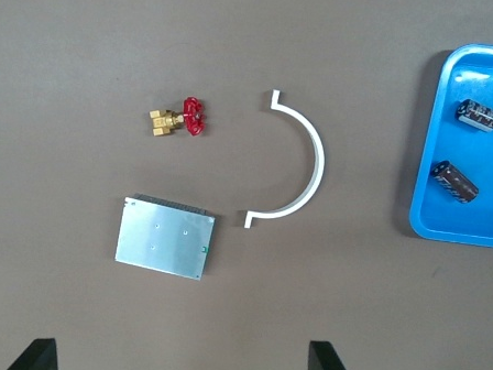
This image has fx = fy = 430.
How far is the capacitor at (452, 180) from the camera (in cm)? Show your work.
Real size ~ 6.6 cm
Endpoints: (436, 165), (473, 198)
Size in the image = sqrt((473 - 436)**2 + (198 - 165)**2) = 50 px
Depth = focal length * real size / size in the image = 430 * 6.6 / 50 = 56.8 cm
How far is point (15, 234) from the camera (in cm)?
66.4
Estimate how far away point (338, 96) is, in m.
0.594
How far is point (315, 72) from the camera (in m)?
0.589
